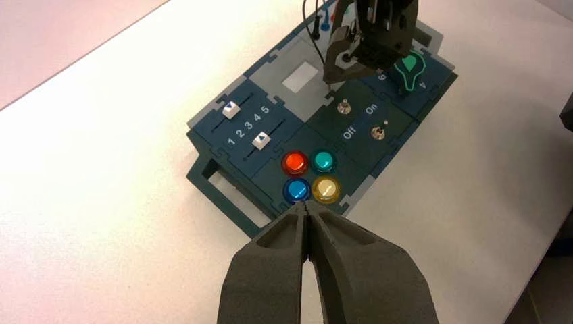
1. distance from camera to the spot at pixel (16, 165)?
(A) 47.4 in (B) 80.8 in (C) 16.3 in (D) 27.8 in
(C)
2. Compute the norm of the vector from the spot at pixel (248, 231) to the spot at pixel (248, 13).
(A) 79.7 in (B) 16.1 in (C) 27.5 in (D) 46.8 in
(B)
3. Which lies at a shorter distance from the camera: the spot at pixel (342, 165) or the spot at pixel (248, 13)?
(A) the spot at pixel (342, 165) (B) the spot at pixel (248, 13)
(A)
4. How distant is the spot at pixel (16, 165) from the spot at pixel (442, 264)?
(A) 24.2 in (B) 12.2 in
(A)
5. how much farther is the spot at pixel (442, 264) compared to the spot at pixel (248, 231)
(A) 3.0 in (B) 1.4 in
(A)
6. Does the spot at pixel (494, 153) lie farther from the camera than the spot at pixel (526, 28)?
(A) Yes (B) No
(B)
